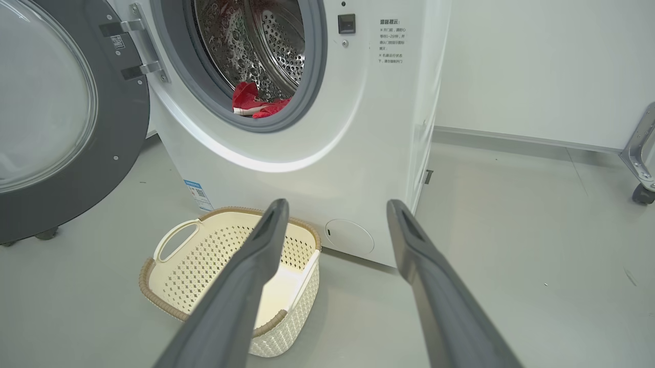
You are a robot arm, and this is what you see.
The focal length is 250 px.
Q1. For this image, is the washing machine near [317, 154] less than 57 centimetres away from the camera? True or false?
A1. True

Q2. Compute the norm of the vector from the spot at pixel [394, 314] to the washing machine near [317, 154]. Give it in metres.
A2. They're about 0.342 metres apart.

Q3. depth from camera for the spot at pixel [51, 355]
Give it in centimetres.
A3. It's 47.0 centimetres away.

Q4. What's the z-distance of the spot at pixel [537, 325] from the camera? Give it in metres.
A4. The depth is 0.446 metres.

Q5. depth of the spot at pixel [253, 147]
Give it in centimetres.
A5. Looks like 51.7 centimetres.

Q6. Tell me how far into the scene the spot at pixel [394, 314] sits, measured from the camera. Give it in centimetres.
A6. 49.2 centimetres or so.

